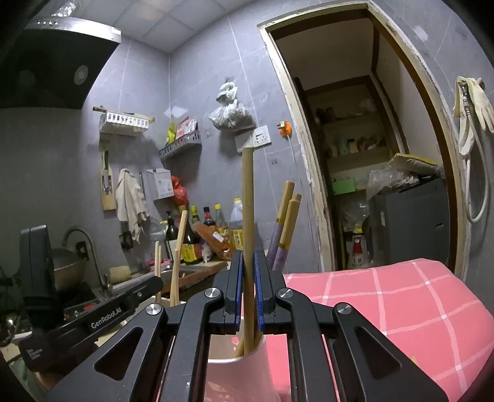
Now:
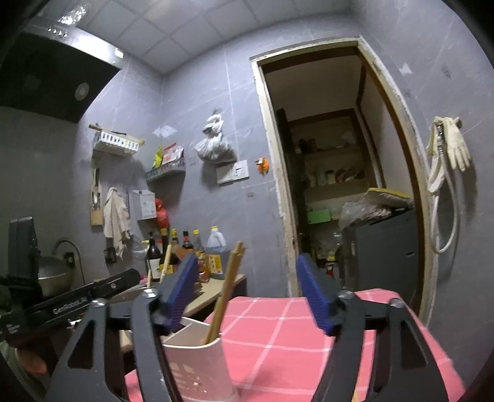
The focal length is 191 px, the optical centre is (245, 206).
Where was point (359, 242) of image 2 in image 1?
[389, 211]
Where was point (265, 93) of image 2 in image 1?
[278, 57]
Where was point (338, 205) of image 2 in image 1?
[362, 175]
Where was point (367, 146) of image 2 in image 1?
[386, 113]
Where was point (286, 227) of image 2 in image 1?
[316, 194]
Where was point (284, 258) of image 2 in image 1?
[316, 229]
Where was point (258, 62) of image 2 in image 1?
[267, 28]
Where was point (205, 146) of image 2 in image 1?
[220, 114]
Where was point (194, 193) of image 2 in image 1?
[212, 166]
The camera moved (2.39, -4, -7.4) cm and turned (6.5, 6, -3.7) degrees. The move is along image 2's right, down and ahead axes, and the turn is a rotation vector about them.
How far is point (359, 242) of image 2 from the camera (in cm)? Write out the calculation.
Match in image 1: (389, 211)
Lens distortion: too large to triangulate
Depth ≈ 99.1 cm
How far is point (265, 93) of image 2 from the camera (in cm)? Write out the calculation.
Match in image 1: (278, 57)
Lens distortion: too large to triangulate
Depth ≈ 90.6 cm
